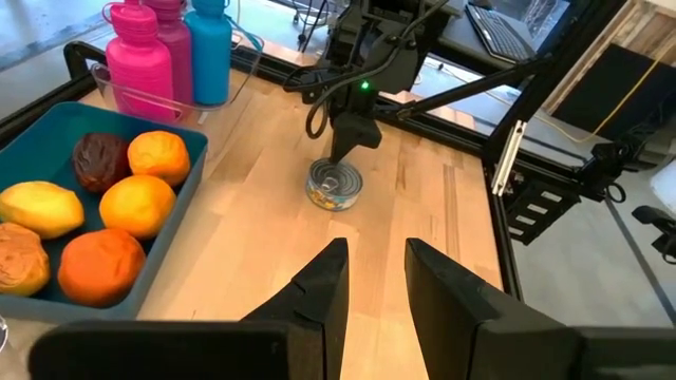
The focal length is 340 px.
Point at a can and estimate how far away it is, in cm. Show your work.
Pixel: (334, 185)
Edge pixels: (307, 179), (359, 191)
Size in the image = sqrt((359 - 307)^2 + (191 - 179)^2) = 53 px
Actual size: about 8.2 cm
Distance = focal length * actual size / size in the image = 340 * 8.2 / 53 = 52.6 cm
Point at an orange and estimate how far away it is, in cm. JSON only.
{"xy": [139, 200], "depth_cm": 38.4}
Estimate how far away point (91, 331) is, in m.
0.036
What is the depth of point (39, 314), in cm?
29.9
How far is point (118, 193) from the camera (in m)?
0.380
